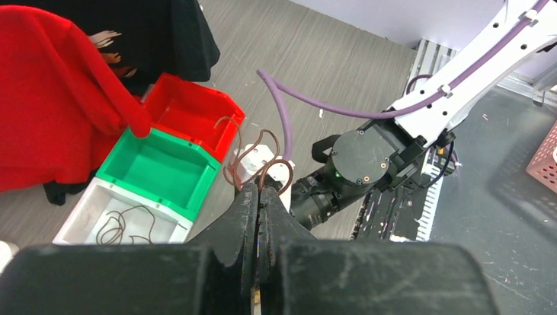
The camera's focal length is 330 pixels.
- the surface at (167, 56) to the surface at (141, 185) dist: 9.9 in
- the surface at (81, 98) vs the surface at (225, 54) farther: the surface at (225, 54)
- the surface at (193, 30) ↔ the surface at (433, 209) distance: 21.9 in
